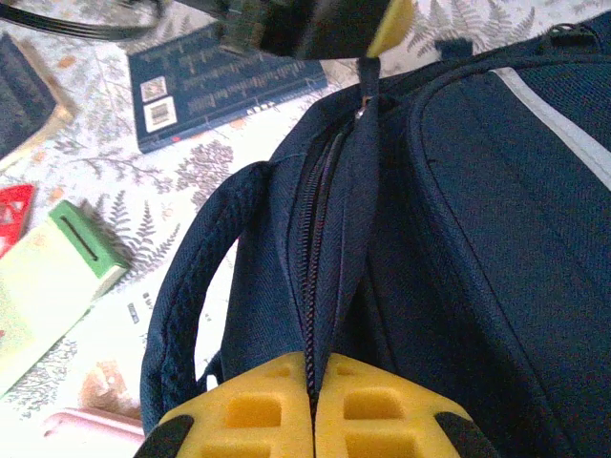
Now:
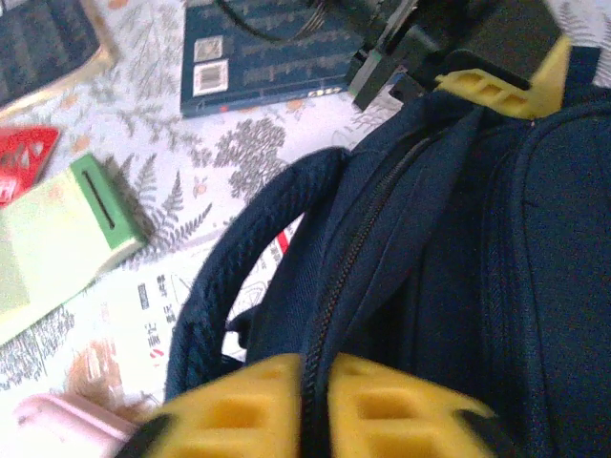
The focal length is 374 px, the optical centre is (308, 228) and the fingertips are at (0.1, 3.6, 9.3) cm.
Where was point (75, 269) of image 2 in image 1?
[69, 301]
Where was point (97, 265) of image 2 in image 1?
[90, 297]
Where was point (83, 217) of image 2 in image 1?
[68, 256]
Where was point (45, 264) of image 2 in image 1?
[42, 303]
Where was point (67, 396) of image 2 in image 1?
[83, 409]
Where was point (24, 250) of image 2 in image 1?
[20, 294]
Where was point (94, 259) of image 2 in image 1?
[84, 290]
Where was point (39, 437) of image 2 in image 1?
[64, 442]
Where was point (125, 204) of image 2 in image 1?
[104, 238]
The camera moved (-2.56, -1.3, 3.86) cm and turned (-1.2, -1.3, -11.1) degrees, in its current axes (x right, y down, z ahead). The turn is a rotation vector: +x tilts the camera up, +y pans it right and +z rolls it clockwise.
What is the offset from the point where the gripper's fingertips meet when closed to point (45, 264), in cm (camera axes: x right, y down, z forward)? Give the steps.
Same point in image 1: (42, 303)
Lens distortion: small
Corrected for the turn = (42, 303) rotated by (1.2, 1.3, 11.1) degrees = (47, 243)
Parallax in y = 243 − 264 = -21 px
Pixels from centre = 243 − 228 = 15 px
Depth = (focal length × move down − pixels from centre × move ahead) / parallax = (374 × (-1.3) − 15 × 3.86) / (-21) = (-486.2 − 57.9) / (-21) = -544.1 / (-21) = 25.9 cm
Right of the camera ≈ -18.5 cm
Down from the camera ≈ 2.5 cm
From the fingertips = (right, down, depth) − fingertips = (-18.5, 2.5, 25.9) − (0.1, 3.6, 9.3) = (-18.6, -1.1, 16.6) cm
If I closed now, would that point be between the fingertips? no
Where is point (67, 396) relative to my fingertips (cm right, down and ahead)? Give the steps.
Same point in image 1: (83, 409)
Lens distortion: small
Corrected for the turn = (83, 409) rotated by (1.2, 1.3, 11.1) degrees = (67, 352)
Parallax in y = 352 − 396 = -44 px
Pixels from centre = 352 − 228 = 124 px
Depth = (focal length × move down − pixels from centre × move ahead) / parallax = (374 × (-1.3) − 124 × 3.86) / (-44) = (-486.2 − 478.64) / (-44) = -964.84 / (-44) = 21.9 cm
Right of the camera ≈ -14.3 cm
Down from the camera ≈ 10.0 cm
From the fingertips = (right, down, depth) − fingertips = (-14.3, 10.0, 21.9) − (0.1, 3.6, 9.3) = (-14.4, 6.4, 12.6) cm
If I closed now, would that point be between the fingertips? no
